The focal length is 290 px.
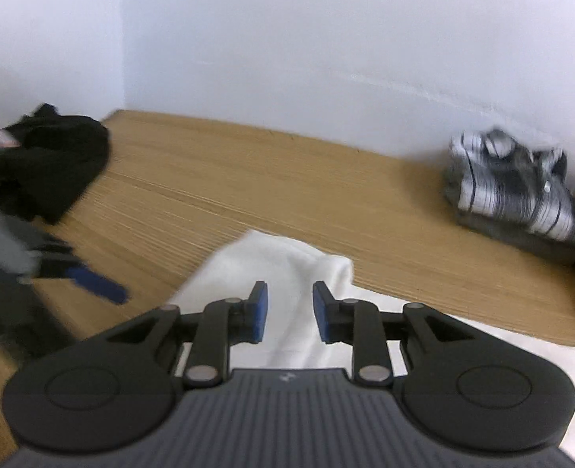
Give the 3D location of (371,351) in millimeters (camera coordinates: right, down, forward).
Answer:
(22, 30, 70)

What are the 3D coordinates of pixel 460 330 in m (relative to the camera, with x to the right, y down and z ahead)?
(0.052, 0.029, 0.075)

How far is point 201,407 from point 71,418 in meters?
0.03

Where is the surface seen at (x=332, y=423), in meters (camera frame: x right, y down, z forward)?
(0.008, 0.034, 0.045)

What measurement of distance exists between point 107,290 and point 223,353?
18.4cm

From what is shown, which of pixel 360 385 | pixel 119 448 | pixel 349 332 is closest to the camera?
pixel 119 448

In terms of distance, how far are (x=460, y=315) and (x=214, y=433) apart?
0.988 feet

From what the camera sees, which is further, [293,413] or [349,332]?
[349,332]

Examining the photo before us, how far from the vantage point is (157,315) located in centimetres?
8.7

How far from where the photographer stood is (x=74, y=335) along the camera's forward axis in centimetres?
20.3

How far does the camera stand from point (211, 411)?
0.05 meters

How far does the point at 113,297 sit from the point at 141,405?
19.4 centimetres

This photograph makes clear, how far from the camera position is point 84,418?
3.9 centimetres

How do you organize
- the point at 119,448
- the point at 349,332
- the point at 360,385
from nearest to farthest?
the point at 119,448, the point at 360,385, the point at 349,332

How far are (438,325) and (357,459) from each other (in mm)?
58

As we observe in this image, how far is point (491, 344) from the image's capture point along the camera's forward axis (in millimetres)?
61

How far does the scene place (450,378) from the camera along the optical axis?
0.05 meters

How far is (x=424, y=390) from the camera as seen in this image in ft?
0.17

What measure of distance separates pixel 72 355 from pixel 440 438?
3.38 inches

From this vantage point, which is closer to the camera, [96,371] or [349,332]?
[96,371]

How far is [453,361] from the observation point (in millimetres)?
58

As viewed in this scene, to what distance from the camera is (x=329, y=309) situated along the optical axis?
0.346 ft

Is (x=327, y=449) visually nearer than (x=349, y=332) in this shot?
Yes
